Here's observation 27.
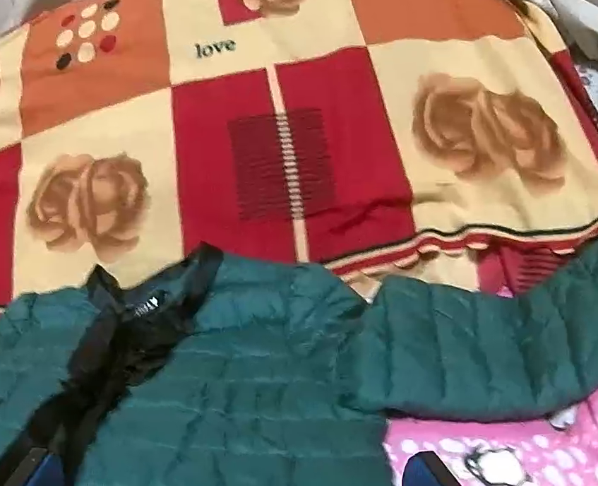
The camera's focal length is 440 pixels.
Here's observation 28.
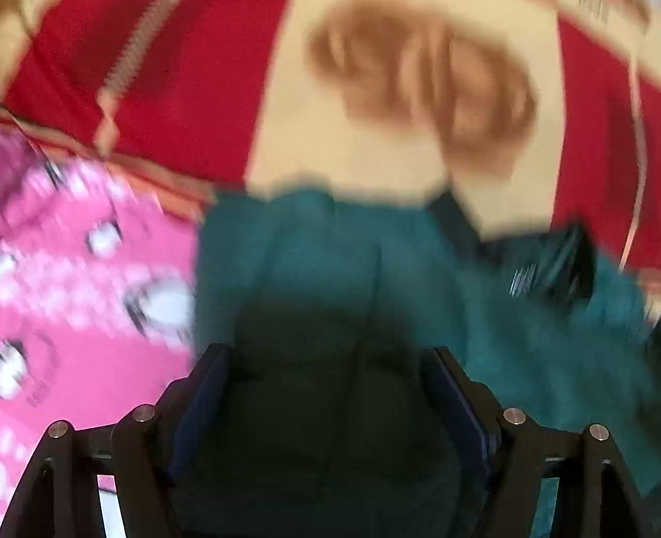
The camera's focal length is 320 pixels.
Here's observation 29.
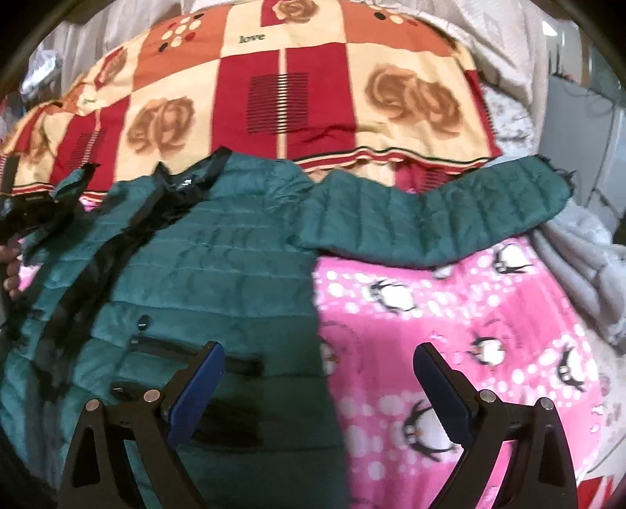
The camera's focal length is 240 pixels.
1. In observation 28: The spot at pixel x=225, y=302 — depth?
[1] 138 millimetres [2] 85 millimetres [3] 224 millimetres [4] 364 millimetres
[1]
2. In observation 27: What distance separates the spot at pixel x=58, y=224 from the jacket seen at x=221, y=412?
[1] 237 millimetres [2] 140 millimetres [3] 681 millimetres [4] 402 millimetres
[4]
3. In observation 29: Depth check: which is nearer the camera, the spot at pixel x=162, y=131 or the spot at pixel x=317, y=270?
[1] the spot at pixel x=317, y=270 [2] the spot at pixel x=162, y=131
[1]
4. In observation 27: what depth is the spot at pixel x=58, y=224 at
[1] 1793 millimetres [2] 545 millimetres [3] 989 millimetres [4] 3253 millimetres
[2]
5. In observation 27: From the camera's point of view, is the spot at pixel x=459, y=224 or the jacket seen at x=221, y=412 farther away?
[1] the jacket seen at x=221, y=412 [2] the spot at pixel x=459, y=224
[2]
